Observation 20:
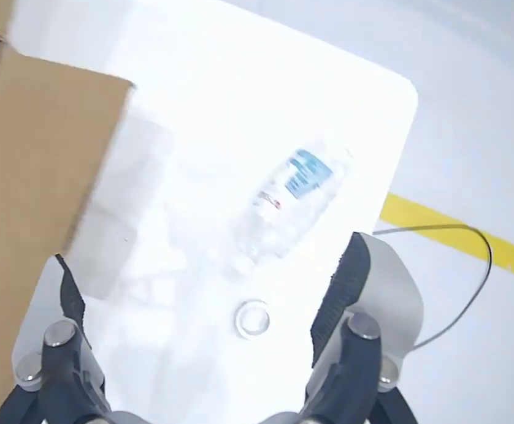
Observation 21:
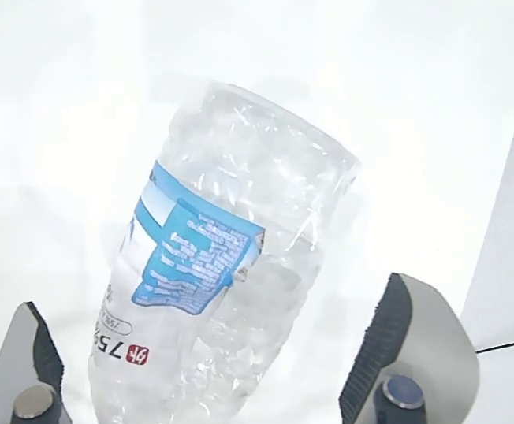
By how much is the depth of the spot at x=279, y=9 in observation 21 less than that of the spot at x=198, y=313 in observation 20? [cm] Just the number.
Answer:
20.6
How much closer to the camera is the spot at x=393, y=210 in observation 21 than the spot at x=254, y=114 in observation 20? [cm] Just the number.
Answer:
20.7
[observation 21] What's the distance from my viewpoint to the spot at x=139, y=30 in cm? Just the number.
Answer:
15.5
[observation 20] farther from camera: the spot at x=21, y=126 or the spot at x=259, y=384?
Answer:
spot at x=259, y=384
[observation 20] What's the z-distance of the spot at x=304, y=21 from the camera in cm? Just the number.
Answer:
99.9
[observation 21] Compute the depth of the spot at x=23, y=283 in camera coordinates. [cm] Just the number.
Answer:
17.5
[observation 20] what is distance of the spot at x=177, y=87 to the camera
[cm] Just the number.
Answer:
36.0
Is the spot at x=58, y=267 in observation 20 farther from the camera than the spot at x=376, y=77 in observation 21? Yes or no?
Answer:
No
